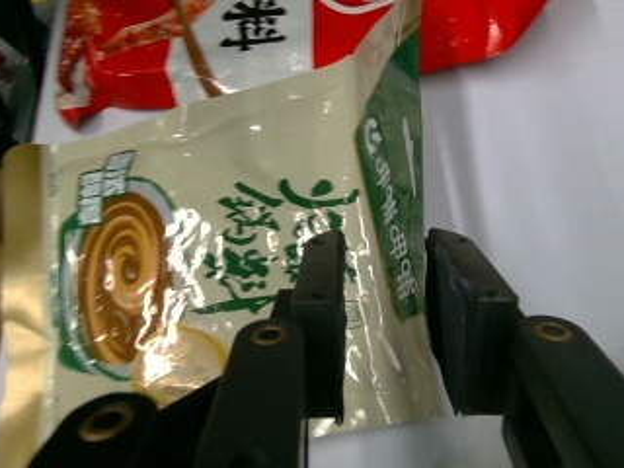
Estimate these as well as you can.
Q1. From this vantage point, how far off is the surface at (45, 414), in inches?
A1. 6 in

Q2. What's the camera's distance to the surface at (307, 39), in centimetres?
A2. 17 cm

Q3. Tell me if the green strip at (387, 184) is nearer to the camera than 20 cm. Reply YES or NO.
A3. YES

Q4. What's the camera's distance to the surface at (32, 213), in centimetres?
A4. 17 cm

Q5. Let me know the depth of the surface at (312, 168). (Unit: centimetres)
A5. 16 cm

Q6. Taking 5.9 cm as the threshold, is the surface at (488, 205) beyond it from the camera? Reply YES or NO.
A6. YES

